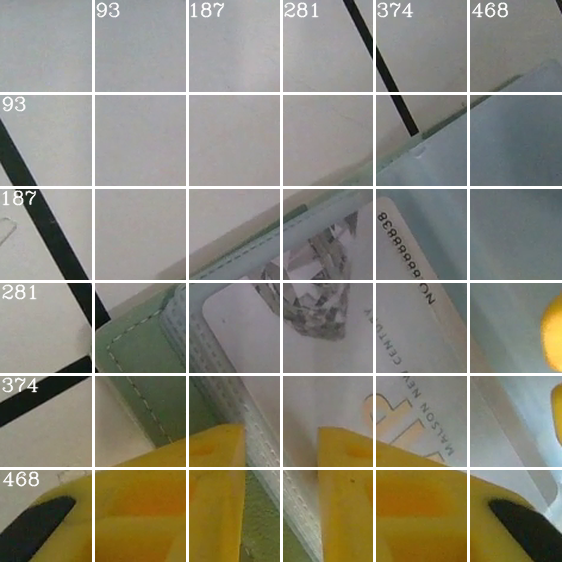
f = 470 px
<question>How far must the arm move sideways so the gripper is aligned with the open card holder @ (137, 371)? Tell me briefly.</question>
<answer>About 28mm to the left.</answer>
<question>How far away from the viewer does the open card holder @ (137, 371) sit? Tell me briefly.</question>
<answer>91mm, roughly.</answer>
